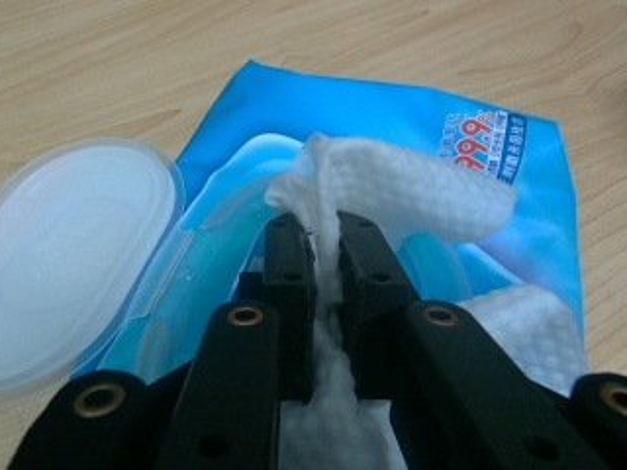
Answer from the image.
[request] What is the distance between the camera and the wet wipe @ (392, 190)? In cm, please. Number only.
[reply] 10.9
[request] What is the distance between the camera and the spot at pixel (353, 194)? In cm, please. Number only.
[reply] 11.2
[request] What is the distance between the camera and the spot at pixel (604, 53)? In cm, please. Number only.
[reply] 26.8
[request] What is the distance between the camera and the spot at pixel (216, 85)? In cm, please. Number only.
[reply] 23.6
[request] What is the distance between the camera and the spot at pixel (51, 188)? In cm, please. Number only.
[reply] 19.3
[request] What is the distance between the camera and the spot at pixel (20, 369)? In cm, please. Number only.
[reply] 15.1
